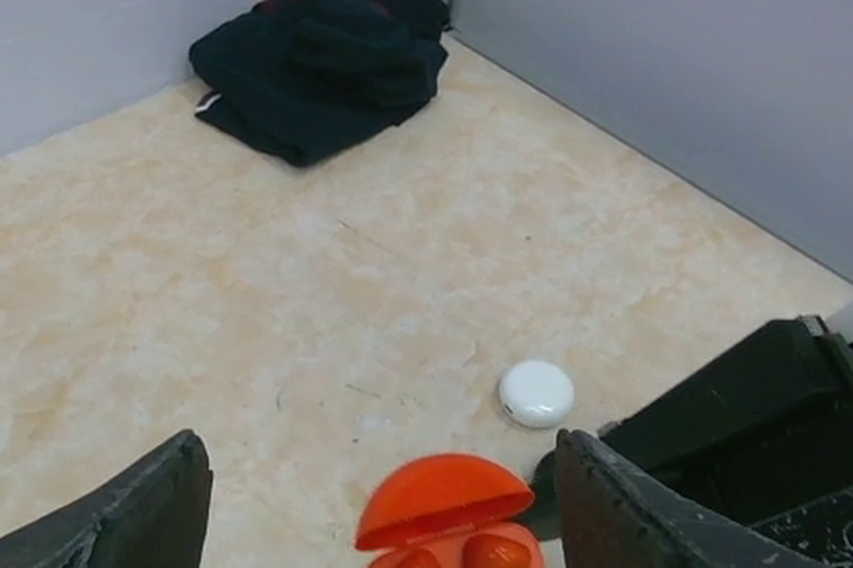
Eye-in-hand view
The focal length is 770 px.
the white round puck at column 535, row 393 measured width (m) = 0.049
